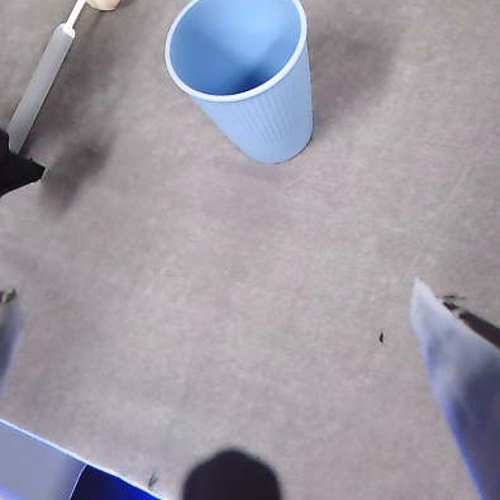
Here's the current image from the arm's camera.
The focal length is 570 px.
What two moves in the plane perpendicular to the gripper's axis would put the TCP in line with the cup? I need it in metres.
0.010 right, 0.026 up

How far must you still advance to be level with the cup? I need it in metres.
0.275

